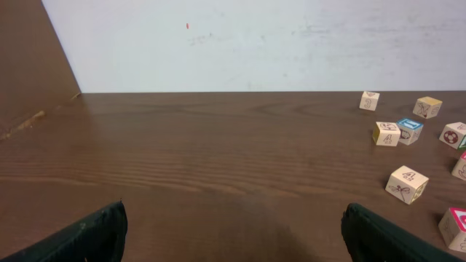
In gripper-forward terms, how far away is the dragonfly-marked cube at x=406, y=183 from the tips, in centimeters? 15.4 cm
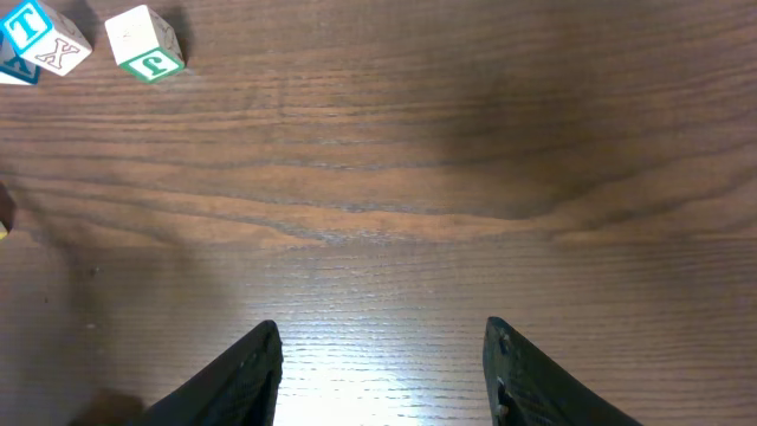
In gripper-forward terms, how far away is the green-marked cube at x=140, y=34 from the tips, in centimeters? 18.4 cm
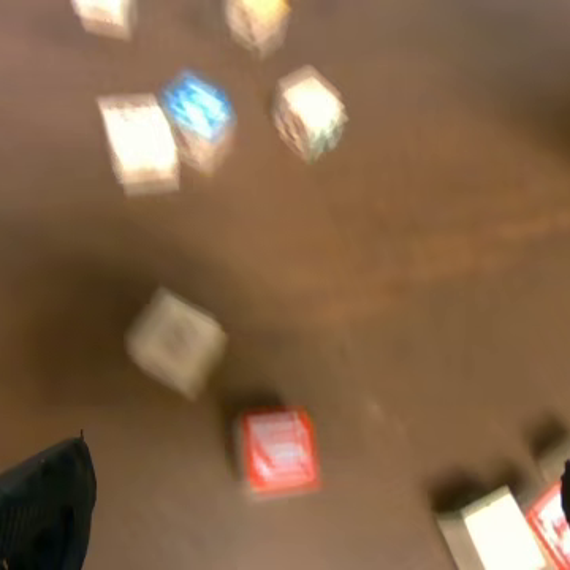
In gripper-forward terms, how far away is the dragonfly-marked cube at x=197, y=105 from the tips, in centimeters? 23.7 cm
